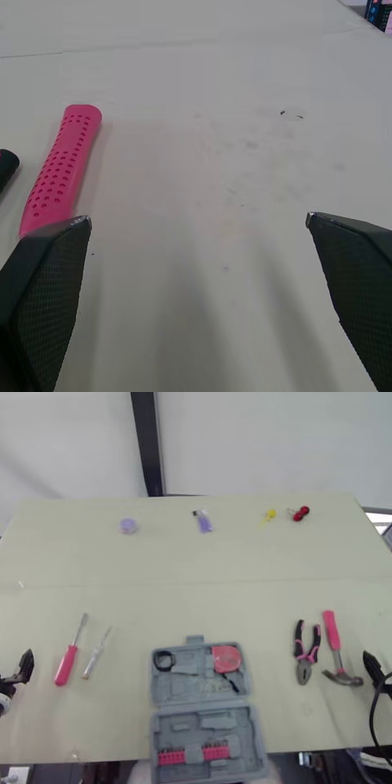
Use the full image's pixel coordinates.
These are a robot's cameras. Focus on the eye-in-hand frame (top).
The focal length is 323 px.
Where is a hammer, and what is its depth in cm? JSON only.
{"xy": [61, 174], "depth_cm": 16.5}
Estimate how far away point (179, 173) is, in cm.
18.1
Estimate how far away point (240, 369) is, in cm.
11.3
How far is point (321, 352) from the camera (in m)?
0.12
